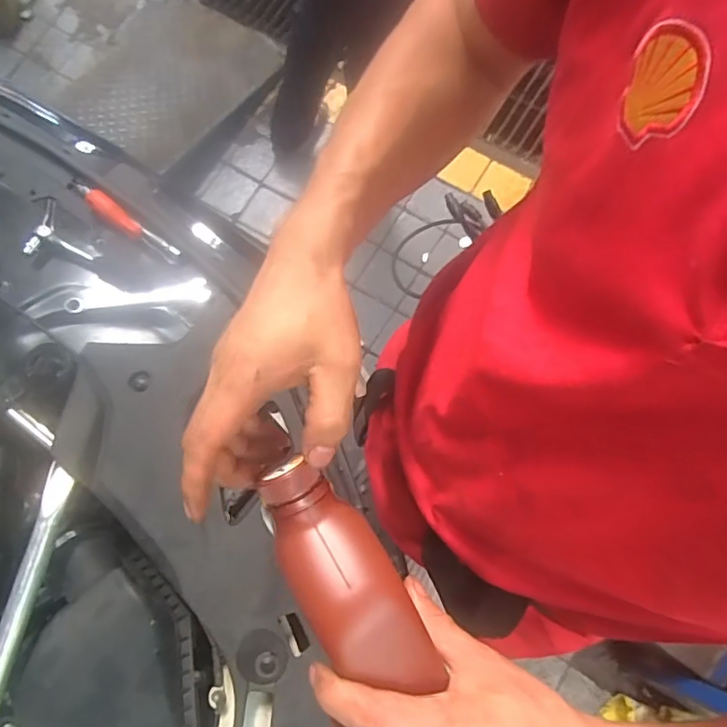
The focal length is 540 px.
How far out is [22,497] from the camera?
2.279ft

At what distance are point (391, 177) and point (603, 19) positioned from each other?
16.5cm

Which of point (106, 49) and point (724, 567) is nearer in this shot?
point (724, 567)

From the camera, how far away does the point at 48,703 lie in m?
0.536

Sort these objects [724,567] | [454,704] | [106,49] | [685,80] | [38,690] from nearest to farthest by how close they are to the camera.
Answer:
1. [685,80]
2. [724,567]
3. [454,704]
4. [38,690]
5. [106,49]

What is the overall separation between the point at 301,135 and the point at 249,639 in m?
1.648

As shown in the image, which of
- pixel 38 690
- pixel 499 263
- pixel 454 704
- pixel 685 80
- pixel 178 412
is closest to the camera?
pixel 685 80

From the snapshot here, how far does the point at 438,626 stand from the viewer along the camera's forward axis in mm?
328

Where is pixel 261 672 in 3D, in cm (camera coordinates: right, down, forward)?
(-12.3, 37.1, 61.0)

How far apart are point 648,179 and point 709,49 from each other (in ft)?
0.129

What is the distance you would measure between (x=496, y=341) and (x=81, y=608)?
578 millimetres

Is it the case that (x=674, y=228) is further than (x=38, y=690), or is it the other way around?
(x=38, y=690)

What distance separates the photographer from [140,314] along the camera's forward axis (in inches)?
29.74

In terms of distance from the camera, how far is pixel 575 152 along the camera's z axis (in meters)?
0.257

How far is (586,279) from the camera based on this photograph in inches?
10.02

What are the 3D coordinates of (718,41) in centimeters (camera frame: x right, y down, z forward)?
(10.9, -9.9, 19.3)

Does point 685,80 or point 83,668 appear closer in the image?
point 685,80

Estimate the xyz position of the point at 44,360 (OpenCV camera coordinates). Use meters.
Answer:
(-0.439, -0.003, 0.704)

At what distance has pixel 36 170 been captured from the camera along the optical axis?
83.8cm

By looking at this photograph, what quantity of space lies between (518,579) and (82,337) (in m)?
0.632

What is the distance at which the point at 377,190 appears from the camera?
0.371 m

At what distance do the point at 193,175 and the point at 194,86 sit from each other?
0.315 meters

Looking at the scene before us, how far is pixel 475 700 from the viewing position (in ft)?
0.922
